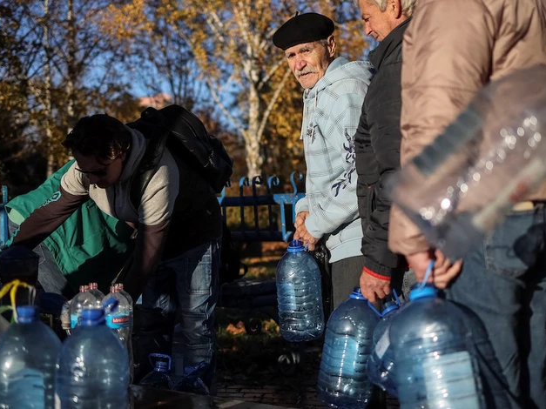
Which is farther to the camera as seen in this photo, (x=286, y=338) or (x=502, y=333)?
(x=286, y=338)

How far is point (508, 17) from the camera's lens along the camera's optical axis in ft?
7.11

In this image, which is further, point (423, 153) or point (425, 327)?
point (425, 327)

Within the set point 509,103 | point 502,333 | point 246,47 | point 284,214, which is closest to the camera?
point 509,103

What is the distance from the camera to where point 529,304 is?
2363 millimetres

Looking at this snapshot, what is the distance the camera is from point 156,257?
3685mm

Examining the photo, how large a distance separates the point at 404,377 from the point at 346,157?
4.73ft

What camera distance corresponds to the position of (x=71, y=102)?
17978mm

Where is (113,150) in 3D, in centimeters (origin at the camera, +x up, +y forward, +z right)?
(25, 359, -75)

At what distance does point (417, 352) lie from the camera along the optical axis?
97.3 inches

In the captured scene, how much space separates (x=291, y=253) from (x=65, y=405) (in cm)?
222

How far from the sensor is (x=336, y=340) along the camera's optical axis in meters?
3.48

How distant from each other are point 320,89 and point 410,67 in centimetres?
165

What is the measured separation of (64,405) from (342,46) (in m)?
19.0

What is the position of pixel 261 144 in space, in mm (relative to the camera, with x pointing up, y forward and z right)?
(1873, 23390, -347)

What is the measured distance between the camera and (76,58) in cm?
2034

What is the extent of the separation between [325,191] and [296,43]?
99 centimetres

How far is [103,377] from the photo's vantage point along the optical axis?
2610mm

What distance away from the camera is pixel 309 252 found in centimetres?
428

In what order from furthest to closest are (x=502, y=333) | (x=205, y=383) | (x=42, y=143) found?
(x=42, y=143) → (x=205, y=383) → (x=502, y=333)

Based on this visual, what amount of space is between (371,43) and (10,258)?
61.0 feet

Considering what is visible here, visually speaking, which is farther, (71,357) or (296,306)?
(296,306)

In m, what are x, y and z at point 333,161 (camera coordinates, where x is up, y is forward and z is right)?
(0.22, 3.77, 0.31)
